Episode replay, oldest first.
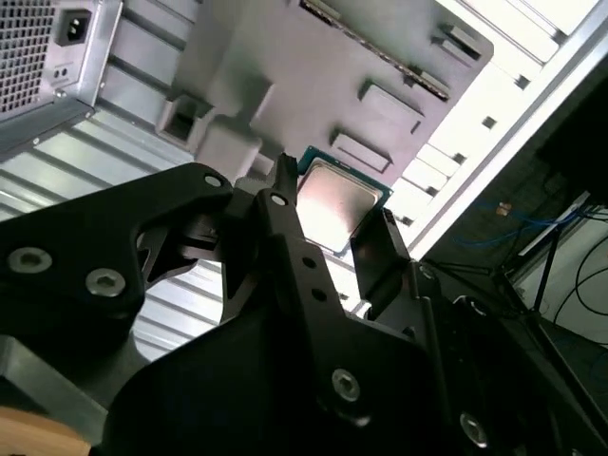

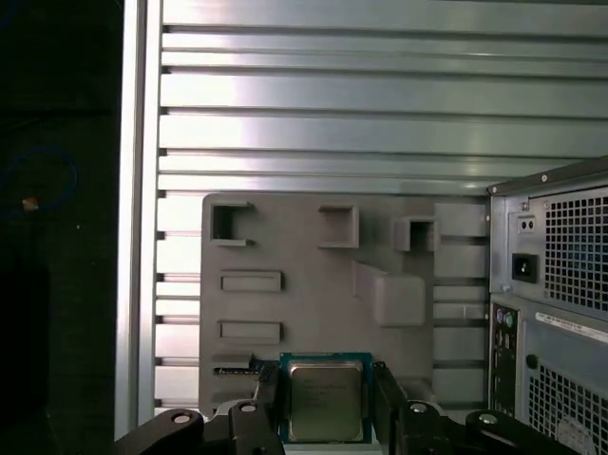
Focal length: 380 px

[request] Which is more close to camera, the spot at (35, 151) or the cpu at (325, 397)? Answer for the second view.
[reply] cpu at (325, 397)
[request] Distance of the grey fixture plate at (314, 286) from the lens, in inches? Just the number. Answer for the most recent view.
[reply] 13.8
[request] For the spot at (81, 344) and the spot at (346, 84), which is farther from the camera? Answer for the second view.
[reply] spot at (81, 344)
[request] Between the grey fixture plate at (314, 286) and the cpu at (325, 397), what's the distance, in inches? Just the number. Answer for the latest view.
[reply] 8.0
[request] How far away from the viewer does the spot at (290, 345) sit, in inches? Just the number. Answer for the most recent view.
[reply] 13.7
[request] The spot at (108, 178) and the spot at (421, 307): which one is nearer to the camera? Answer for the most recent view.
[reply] spot at (421, 307)
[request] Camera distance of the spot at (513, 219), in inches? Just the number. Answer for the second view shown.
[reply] 13.4
